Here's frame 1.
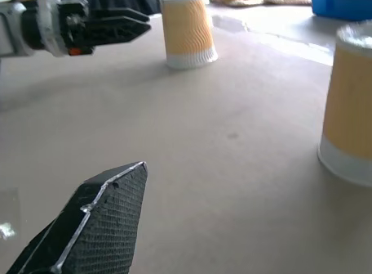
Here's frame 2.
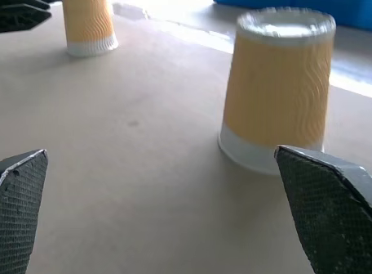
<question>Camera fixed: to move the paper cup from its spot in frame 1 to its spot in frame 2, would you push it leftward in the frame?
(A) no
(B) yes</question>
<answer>B</answer>
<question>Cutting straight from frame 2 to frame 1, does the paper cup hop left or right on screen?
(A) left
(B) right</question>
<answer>B</answer>
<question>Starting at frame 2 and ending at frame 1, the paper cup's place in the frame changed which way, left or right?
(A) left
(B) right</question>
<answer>B</answer>
